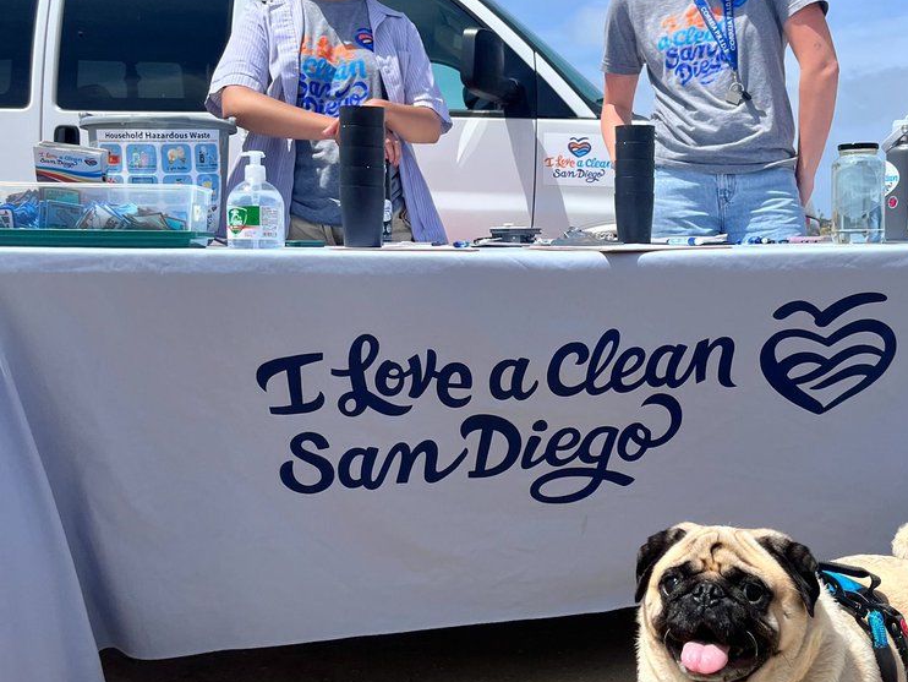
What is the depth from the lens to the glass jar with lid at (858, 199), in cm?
334.6
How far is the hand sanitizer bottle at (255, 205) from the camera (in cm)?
291.0
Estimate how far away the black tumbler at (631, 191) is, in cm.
306.1
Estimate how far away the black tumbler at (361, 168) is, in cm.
291.9
